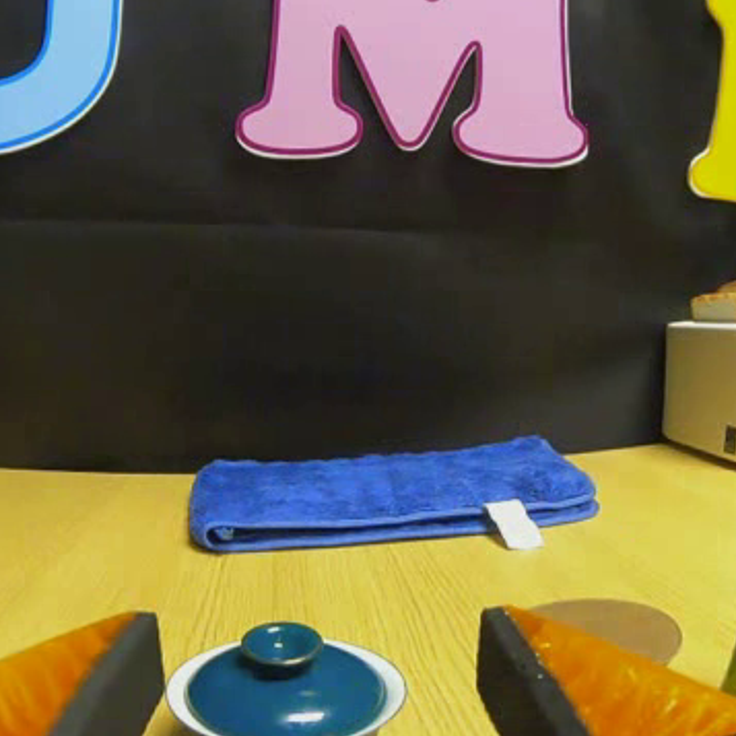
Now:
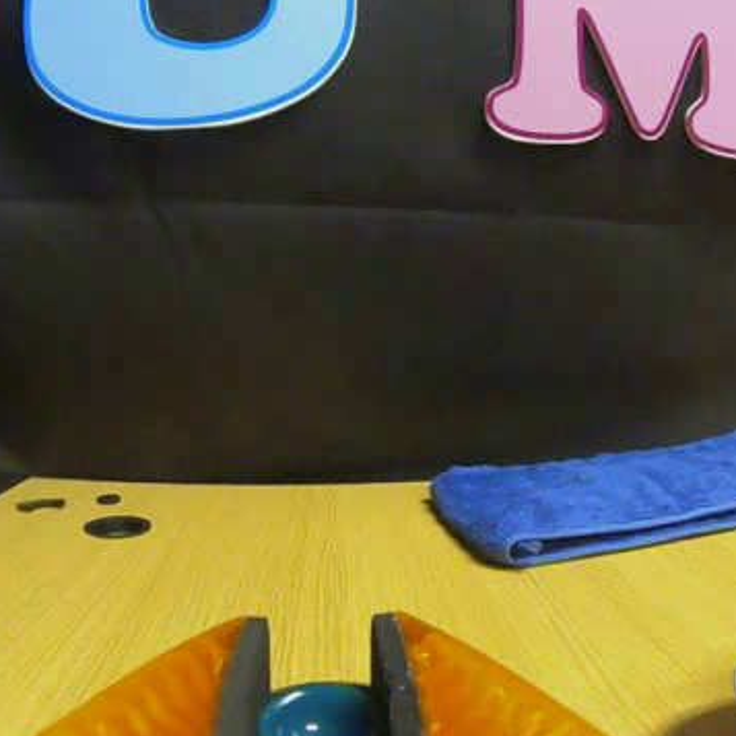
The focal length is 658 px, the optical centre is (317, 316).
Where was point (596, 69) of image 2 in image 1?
[353, 83]
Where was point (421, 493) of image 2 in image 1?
[191, 484]
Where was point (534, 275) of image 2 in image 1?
[291, 282]
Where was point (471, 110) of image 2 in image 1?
[225, 128]
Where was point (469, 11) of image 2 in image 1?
[233, 34]
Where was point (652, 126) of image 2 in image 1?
[412, 137]
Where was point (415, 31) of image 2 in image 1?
[183, 57]
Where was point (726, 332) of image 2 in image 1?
[510, 338]
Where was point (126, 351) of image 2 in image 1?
out of view
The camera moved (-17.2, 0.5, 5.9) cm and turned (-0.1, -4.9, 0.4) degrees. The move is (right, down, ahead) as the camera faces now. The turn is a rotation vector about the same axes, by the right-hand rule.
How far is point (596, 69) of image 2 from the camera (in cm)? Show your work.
Same point in image 1: (353, 83)
Lens distortion: too large to triangulate
Depth by eye ≈ 53.4 cm
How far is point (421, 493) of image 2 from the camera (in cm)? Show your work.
Same point in image 1: (191, 484)
Lens distortion: too large to triangulate
Depth by eye ≈ 59.5 cm
